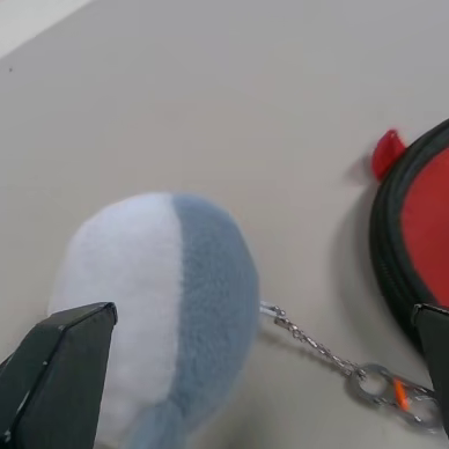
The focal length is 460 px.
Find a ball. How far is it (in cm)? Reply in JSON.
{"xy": [154, 301], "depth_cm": 12.3}
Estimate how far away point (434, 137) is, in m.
0.20
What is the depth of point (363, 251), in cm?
19.5
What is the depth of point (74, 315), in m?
0.09
